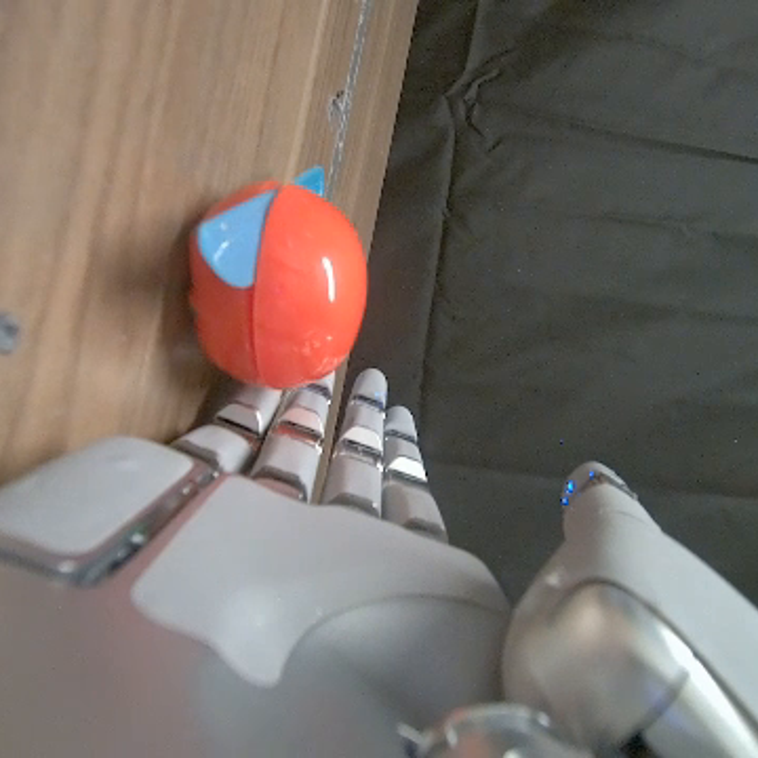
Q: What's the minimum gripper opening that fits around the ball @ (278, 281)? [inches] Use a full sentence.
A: The span of the ball @ (278, 281) from edge to edge is 2 inches.
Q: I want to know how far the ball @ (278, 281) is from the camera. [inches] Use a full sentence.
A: Looking through the camera, the ball @ (278, 281) is about 5 inches away.
